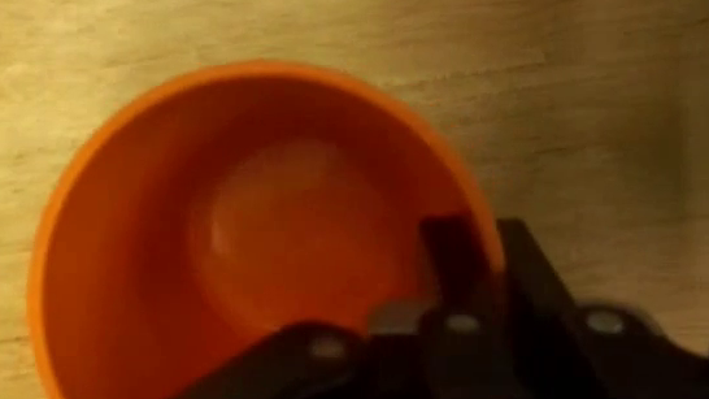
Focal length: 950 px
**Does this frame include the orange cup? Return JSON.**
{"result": true}

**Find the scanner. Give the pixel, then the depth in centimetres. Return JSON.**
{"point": null, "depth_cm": null}

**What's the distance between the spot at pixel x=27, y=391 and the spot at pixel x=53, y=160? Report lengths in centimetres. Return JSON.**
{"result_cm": 5.9}

